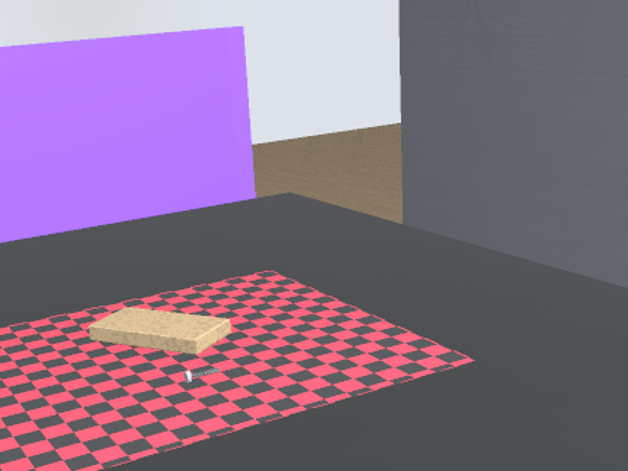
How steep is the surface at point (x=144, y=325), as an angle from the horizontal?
1 degree
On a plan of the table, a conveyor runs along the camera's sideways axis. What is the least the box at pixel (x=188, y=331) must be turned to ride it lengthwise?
26 degrees
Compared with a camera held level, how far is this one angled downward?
14 degrees
